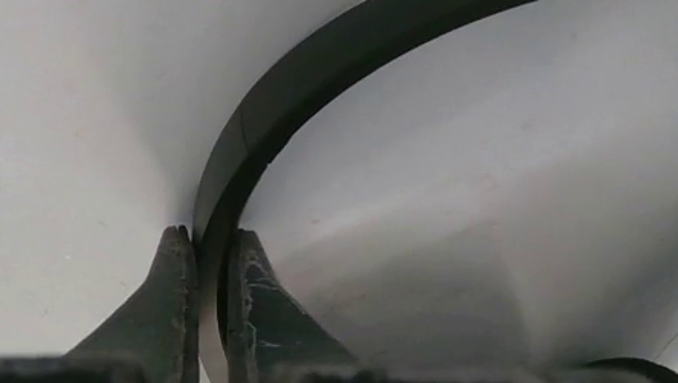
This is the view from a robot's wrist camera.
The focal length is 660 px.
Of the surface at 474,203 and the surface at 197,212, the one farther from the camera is the surface at 474,203.
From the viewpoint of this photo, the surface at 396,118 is 149 millimetres away.
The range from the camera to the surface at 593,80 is 157 millimetres.
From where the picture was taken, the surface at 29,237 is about 141 millimetres away.
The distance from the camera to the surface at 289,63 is 131 millimetres.
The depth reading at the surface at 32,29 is 118 millimetres.
